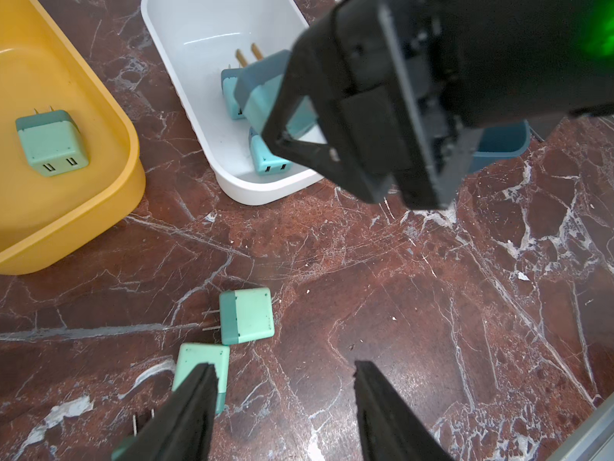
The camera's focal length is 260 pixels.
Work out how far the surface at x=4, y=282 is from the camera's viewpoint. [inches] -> Looks like 7.7 in.
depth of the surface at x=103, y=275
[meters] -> Close to 0.218 m.
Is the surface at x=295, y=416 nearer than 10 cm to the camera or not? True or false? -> False.
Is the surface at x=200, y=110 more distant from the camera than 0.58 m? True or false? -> False.
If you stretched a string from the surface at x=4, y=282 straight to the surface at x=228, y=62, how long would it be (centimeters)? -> I'd say 31.3 cm.
